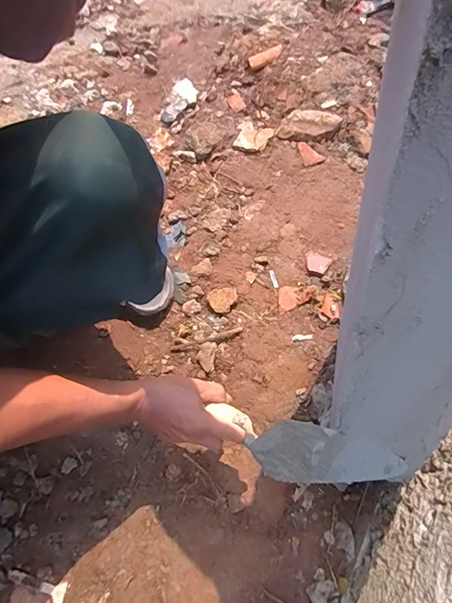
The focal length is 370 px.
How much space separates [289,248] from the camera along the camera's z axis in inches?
25.64

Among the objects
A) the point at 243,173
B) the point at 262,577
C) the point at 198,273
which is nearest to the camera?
the point at 262,577

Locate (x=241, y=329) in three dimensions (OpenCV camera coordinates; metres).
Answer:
(0.026, 0.044, 0.591)

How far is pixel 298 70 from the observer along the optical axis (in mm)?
797

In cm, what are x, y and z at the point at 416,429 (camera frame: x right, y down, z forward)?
(18.0, 12.1, 34.8)

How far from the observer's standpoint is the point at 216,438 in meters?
0.439

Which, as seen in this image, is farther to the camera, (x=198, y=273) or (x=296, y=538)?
(x=198, y=273)

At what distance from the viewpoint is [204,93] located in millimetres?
838

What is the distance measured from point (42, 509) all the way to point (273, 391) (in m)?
0.359

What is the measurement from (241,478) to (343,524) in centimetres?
15.0

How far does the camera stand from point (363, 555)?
0.457 metres

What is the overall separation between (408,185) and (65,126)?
25.1 cm

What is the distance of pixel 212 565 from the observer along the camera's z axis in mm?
454

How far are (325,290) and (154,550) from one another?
447mm

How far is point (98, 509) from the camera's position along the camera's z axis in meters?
0.506

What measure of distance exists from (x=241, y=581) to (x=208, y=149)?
0.721 m

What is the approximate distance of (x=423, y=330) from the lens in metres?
0.251

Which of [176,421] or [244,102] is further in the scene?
[244,102]

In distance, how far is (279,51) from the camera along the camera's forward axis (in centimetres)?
83.5

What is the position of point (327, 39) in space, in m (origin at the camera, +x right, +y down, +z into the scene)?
(0.237, -0.610, 0.862)

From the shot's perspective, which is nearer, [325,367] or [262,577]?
[262,577]

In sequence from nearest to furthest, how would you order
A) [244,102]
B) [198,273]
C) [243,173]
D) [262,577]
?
[262,577], [198,273], [243,173], [244,102]

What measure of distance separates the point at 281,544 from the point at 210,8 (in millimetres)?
1194
